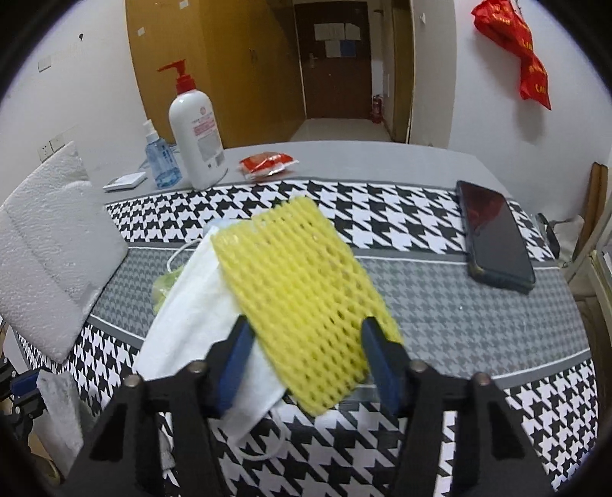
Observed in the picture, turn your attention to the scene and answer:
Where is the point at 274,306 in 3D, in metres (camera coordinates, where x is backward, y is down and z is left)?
(-0.123, 0.024, 0.017)

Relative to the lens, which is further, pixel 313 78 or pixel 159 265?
pixel 313 78

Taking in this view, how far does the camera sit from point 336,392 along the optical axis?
11.6cm

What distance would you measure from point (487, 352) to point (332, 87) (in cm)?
382.9

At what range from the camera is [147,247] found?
0.237 metres

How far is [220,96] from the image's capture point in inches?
43.53

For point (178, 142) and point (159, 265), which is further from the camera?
point (178, 142)

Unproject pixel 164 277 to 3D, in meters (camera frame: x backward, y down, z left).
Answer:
(-0.146, 0.013, 0.102)

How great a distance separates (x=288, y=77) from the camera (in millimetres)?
2228

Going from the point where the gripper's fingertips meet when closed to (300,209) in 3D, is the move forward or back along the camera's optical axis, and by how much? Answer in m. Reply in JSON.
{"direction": "forward", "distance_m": 0.019}

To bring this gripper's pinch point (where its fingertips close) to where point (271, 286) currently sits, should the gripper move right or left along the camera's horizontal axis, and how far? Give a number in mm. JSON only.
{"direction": "left", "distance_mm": 20}

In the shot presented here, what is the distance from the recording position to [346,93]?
9.429 ft

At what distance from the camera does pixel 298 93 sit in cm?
274.7

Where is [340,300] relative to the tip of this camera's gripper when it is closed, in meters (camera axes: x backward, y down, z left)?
(-0.001, -0.014, -0.018)

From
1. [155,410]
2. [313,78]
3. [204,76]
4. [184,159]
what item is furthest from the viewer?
[313,78]

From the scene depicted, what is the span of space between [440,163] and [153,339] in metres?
0.424

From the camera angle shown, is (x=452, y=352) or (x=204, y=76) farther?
(x=204, y=76)

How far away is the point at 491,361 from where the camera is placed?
0.378 feet

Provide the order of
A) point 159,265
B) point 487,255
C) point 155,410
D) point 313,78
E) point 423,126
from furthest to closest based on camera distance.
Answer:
point 313,78 > point 423,126 > point 159,265 > point 487,255 > point 155,410

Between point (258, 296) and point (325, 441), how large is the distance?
0.303 ft

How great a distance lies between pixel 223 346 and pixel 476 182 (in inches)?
14.83

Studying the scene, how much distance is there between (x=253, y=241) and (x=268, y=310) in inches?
1.64

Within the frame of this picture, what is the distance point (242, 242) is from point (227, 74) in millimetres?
1593

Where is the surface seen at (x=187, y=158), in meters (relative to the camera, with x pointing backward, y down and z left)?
(-0.273, -0.141, 0.165)

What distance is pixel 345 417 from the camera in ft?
0.366

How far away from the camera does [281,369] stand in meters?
0.114

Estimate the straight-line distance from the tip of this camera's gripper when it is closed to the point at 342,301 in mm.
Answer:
23
